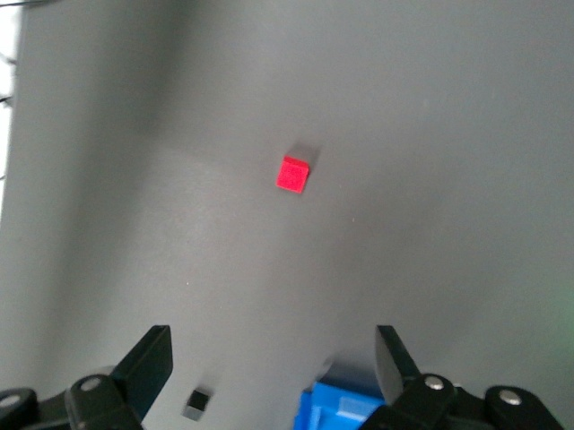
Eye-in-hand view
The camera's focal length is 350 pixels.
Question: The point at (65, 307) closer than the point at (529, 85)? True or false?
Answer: false

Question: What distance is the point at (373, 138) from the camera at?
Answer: 0.478 m

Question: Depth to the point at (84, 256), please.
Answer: 0.563 m

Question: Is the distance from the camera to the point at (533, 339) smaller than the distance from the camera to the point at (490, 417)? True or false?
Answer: false

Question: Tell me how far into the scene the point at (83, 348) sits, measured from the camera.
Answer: 0.638 m

